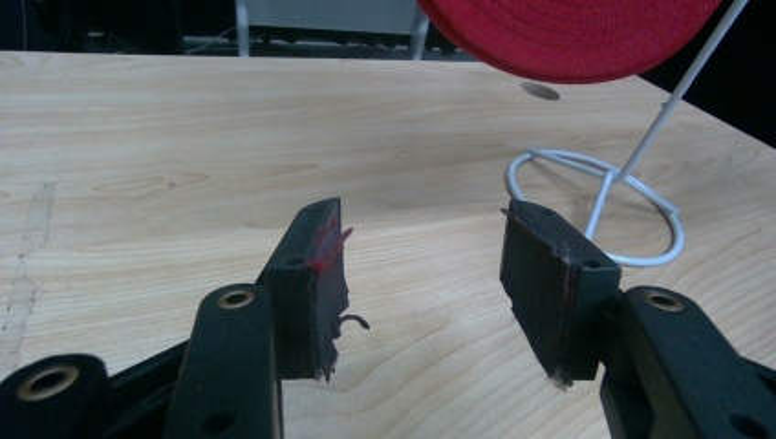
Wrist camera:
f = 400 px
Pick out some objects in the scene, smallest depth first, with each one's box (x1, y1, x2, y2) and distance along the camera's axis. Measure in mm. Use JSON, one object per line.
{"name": "red round pad", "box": [419, 0, 719, 84], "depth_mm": 146}
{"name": "white wire stand", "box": [507, 0, 749, 267], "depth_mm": 285}

